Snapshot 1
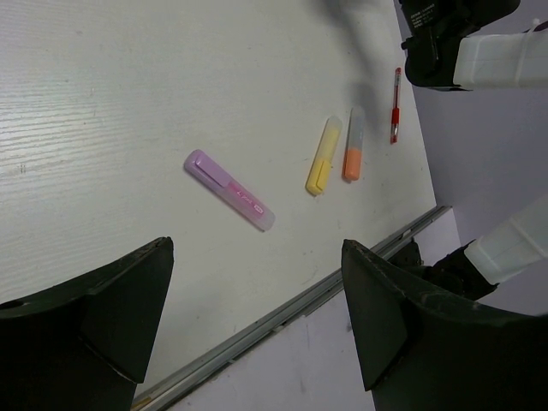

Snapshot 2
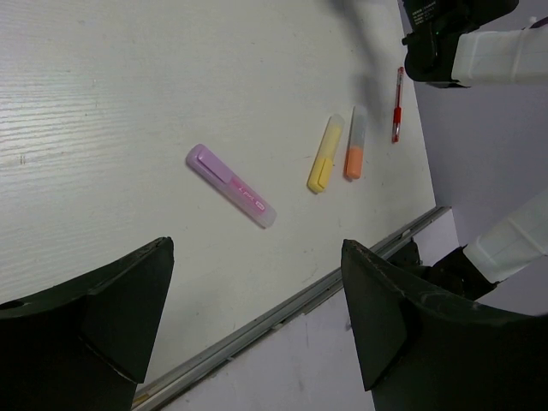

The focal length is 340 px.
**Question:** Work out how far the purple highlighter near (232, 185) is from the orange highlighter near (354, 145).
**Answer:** 22.7 cm.

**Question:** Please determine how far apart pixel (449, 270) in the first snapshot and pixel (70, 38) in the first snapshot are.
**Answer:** 48.8 cm.

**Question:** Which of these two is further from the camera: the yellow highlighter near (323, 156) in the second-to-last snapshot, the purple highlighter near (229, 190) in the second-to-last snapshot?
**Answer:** The yellow highlighter.

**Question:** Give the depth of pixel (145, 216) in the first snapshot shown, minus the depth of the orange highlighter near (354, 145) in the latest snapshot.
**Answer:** -18.6 cm.

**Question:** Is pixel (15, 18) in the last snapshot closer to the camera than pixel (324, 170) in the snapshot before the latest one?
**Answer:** Yep.

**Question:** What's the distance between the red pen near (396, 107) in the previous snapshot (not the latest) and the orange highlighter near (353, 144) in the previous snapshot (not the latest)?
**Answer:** 16.7 cm.

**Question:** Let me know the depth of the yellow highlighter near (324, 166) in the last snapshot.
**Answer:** 43.1 cm.

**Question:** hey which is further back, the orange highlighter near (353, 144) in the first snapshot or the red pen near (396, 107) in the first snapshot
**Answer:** The red pen.

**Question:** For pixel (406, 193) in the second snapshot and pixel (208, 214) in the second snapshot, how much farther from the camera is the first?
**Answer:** 26.4 cm.

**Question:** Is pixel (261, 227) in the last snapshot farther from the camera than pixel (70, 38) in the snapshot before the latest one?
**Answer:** Yep.

